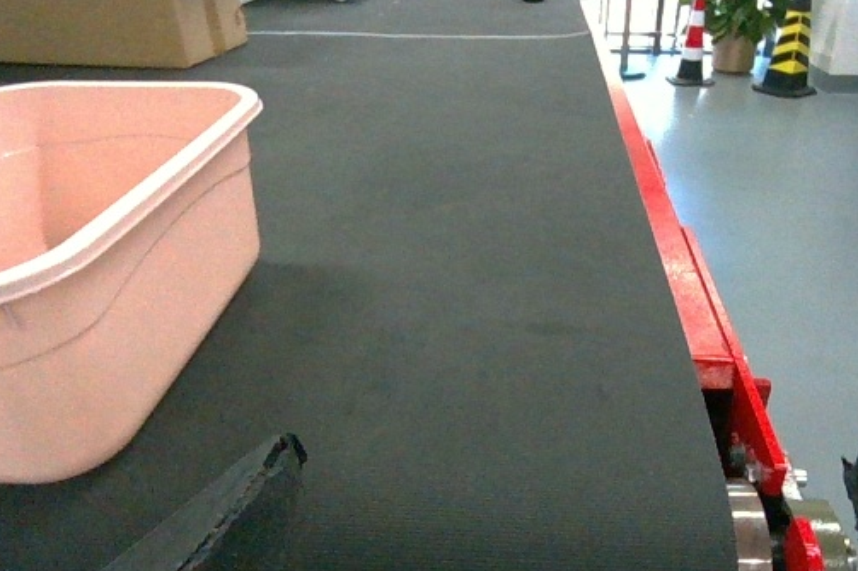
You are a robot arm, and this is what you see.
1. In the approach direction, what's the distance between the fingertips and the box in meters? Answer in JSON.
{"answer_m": 0.206}
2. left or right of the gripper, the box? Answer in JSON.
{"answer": "left"}
